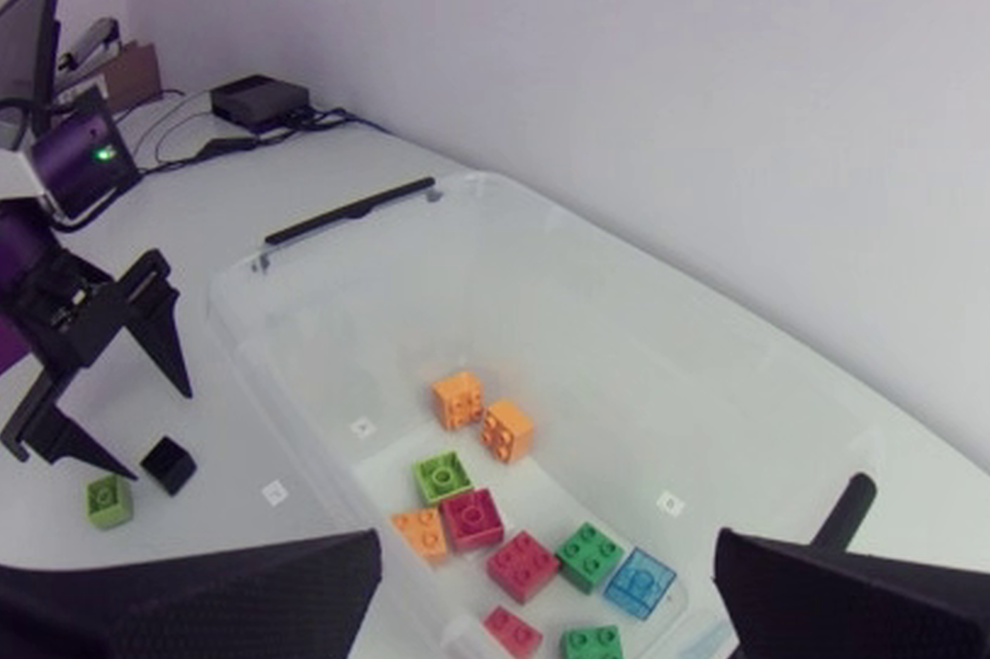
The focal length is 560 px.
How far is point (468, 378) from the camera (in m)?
0.40
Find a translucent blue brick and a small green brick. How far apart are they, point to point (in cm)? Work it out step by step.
Translucent blue brick: at (638, 587), depth ~ 31.7 cm
Small green brick: at (108, 499), depth ~ 30.3 cm
Gap across the image ~ 37.9 cm
Depth gap = 31.7 - 30.3 = 1.4 cm
Distance = sqrt(gap across the image**2 + depth gap**2) = sqrt(37.9**2 + 1.4**2) = 37.9 cm
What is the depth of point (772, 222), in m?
0.50
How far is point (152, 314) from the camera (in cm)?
28.3
